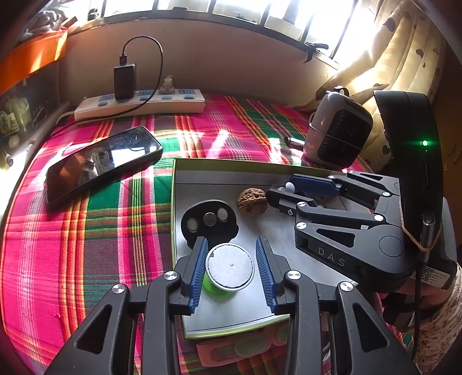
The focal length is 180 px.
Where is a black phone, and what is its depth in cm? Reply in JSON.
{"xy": [132, 148], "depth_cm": 18.8}
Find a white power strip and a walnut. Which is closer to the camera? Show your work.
White power strip: at (185, 100), depth ≈ 27.7 cm
Walnut: at (251, 203), depth ≈ 16.7 cm
Comparison: 16.7 < 27.7
Answer: walnut
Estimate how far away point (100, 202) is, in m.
0.145
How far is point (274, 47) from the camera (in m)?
0.347
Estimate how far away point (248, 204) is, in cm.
16.8
